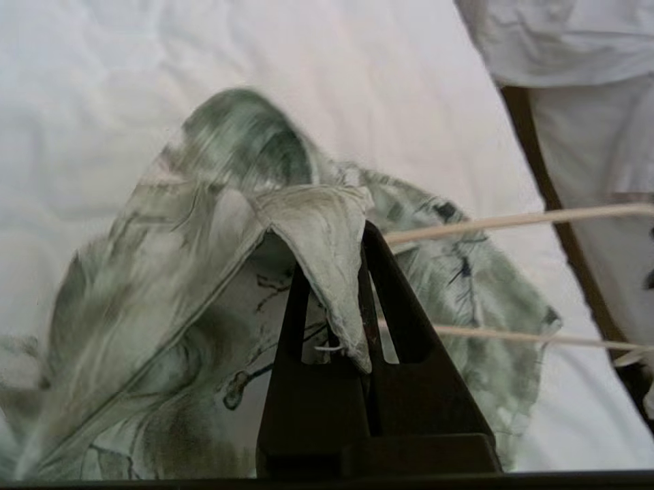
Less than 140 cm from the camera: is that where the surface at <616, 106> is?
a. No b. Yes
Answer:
b. Yes
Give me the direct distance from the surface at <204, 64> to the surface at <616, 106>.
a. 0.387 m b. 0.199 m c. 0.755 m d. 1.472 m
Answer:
c. 0.755 m
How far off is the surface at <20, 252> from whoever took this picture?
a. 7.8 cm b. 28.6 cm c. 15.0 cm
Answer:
b. 28.6 cm
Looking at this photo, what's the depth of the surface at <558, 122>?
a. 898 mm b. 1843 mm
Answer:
a. 898 mm
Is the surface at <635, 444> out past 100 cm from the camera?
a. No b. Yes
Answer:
a. No
